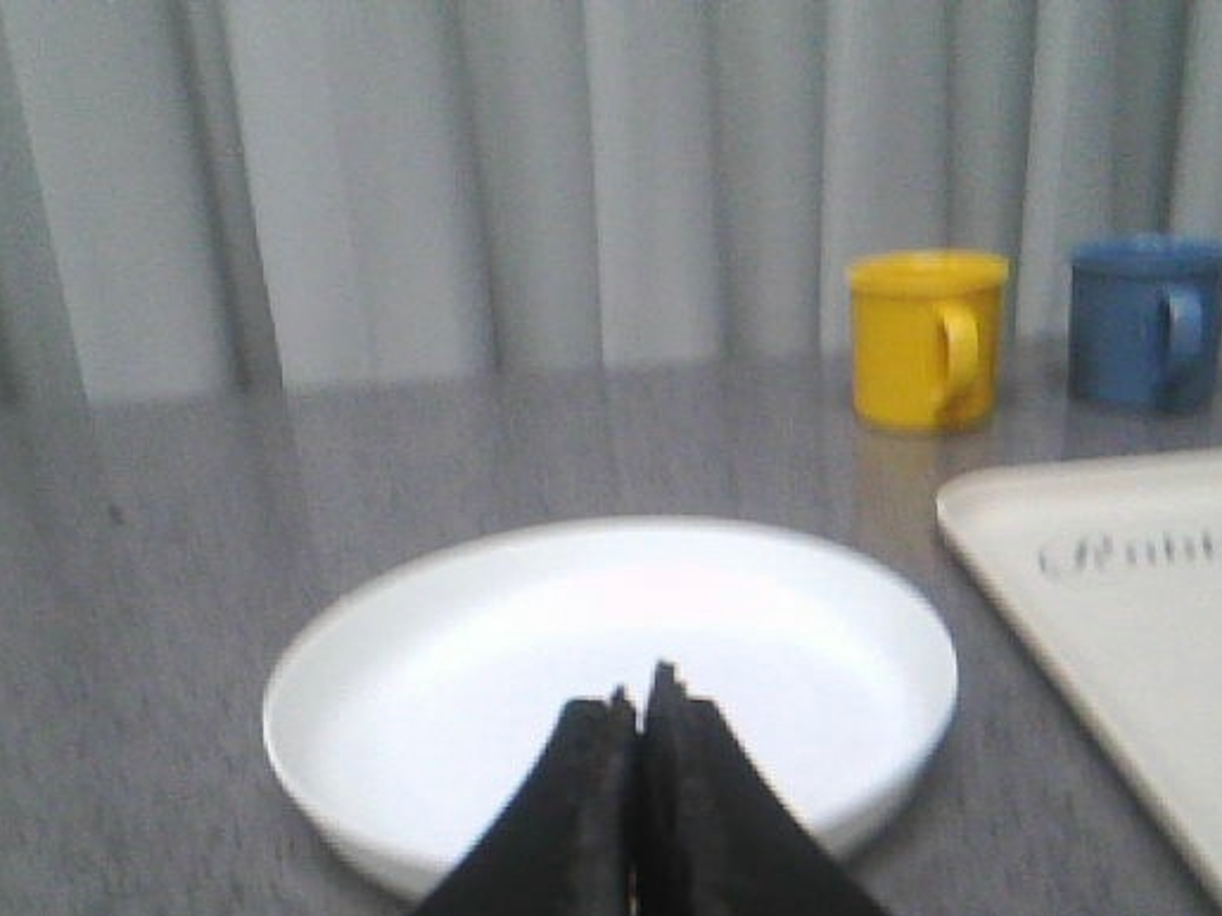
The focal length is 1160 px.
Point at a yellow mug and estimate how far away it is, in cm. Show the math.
Position in the image: (924, 307)
Edge pixels: (853, 340), (997, 340)
Size in pixels = 997 - 853 = 144 px
Physical size ~ 6.8 cm
Distance = focal length * physical size / size in pixels = 1160 * 6.8 / 144 = 54.8 cm
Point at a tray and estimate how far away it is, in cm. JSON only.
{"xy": [1204, 599], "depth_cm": 36.7}
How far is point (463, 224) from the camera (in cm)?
70.3
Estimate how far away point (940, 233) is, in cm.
72.9
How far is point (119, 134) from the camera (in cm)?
67.1
